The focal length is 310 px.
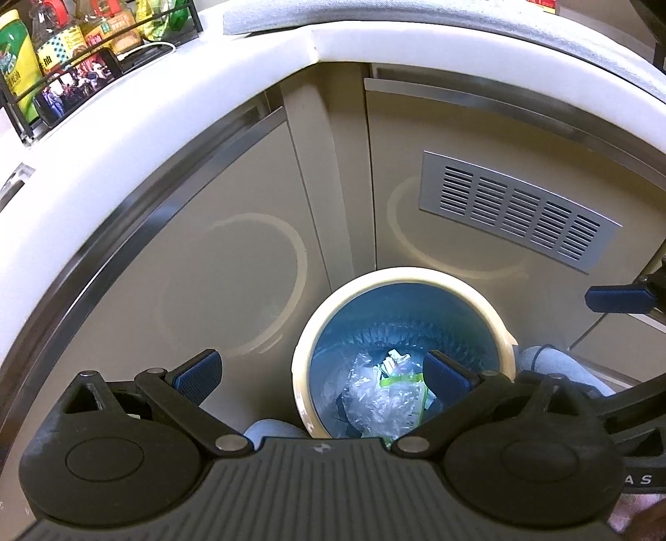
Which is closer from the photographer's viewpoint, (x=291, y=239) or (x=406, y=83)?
(x=406, y=83)

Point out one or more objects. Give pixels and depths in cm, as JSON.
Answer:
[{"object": "green-edged wrapper", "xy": [384, 393], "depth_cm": 52.4}, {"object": "round cream trash bin", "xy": [416, 276], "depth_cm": 42.3}, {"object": "silver vent grille", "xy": [516, 210], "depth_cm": 27.5}, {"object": "white countertop", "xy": [166, 104], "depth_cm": 14.5}]

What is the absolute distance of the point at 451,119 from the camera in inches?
9.59

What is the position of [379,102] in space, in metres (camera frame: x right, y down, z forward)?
(0.054, -0.172, 0.269)

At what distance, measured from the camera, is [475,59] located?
0.17 meters

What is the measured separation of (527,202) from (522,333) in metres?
0.24

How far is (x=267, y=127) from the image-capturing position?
0.24 meters

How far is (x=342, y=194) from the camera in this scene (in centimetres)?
40.6

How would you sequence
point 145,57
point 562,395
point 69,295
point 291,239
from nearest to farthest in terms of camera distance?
point 562,395 < point 69,295 < point 291,239 < point 145,57

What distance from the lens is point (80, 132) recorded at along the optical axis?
0.17m

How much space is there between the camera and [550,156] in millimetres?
208

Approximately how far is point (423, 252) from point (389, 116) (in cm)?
20.1

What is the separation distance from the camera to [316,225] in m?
0.38

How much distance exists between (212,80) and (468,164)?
0.24 meters

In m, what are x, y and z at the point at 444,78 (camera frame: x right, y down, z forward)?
(0.104, -0.172, 0.215)

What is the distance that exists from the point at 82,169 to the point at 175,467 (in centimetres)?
15.0

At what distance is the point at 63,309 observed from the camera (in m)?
0.14

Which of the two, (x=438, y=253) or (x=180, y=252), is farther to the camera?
(x=438, y=253)
